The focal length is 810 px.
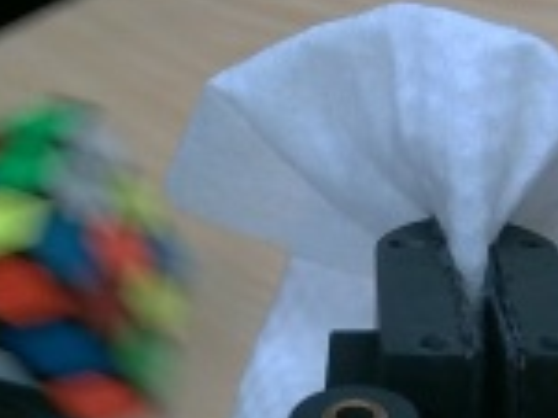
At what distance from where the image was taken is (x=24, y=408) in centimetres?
18.0

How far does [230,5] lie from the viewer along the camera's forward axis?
0.493 meters

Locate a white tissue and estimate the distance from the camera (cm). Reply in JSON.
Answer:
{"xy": [426, 98], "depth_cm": 10.7}

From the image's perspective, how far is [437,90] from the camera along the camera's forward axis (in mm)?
106

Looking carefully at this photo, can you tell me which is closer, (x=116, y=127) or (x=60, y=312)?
(x=60, y=312)

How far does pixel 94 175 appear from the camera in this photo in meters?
0.196

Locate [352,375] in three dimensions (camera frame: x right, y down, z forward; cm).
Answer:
(0.8, 1.7, 8.4)

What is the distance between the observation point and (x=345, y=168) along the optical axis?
122 millimetres

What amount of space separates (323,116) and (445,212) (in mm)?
30

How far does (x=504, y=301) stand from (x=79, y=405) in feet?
0.420

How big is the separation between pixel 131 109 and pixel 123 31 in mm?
92

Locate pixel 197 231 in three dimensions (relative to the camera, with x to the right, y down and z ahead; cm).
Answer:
(-3.2, 0.9, 33.6)

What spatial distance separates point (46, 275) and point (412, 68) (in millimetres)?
95

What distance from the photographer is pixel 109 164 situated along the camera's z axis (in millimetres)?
205

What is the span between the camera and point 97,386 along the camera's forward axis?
0.607 feet

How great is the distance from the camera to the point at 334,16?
1.496 ft

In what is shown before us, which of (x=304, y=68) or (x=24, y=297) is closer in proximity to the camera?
(x=304, y=68)

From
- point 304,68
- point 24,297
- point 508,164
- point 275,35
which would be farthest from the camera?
point 275,35
